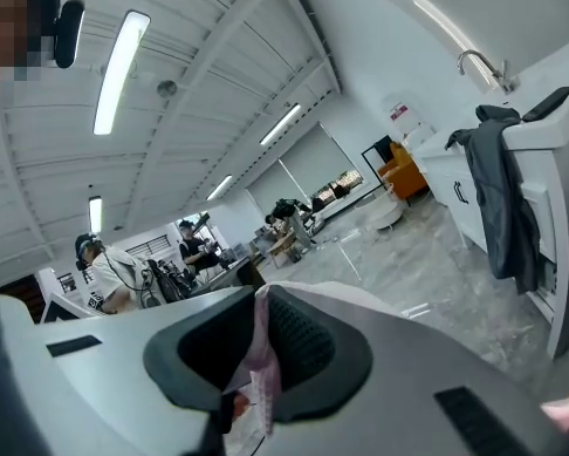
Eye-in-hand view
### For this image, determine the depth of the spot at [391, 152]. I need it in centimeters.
340.5 cm

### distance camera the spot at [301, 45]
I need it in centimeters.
188.8 cm

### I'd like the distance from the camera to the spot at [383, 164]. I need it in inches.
146.7 in

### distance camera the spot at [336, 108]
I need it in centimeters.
386.8 cm

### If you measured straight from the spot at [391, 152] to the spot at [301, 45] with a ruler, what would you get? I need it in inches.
110.5 in

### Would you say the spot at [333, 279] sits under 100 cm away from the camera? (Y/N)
N

